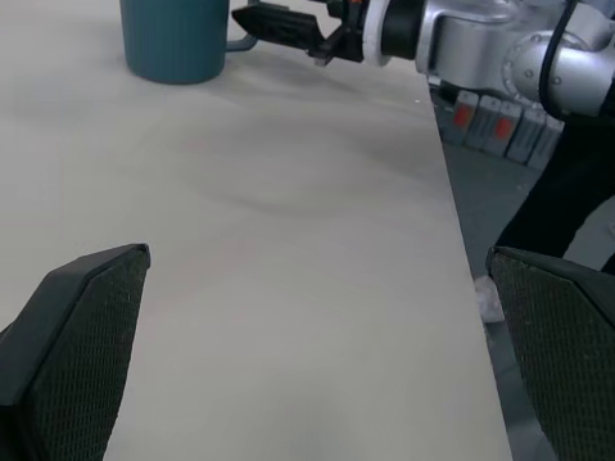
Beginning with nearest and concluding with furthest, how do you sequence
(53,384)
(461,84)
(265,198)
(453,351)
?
1. (53,384)
2. (453,351)
3. (265,198)
4. (461,84)

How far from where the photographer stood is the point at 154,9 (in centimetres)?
32.1

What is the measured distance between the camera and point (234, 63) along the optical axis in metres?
0.41

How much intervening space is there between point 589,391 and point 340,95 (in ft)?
1.12

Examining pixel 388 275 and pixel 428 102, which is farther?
pixel 428 102

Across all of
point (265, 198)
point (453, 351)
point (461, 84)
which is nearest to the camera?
point (453, 351)

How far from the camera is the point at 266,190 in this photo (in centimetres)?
28.4

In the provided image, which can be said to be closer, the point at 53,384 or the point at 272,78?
the point at 53,384

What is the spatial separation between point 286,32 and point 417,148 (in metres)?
0.13

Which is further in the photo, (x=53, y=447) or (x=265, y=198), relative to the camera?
(x=265, y=198)

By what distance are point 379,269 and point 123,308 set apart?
7.05 inches

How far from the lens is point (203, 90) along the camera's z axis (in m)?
0.36

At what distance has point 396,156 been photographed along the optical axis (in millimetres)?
335

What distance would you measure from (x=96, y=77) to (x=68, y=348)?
334 mm

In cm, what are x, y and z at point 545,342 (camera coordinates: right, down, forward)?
(3.9, 1.8, 8.5)

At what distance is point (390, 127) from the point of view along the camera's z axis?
364mm

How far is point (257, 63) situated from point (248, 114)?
88 mm

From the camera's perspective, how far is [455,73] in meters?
0.35

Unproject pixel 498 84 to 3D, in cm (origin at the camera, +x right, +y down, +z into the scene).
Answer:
(12.7, -9.8, 34.2)

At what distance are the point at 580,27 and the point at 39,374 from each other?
34.2cm

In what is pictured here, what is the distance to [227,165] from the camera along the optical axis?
0.30 m

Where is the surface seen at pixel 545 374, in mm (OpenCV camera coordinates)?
(39, 23, 85)

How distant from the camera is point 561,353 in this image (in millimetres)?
80
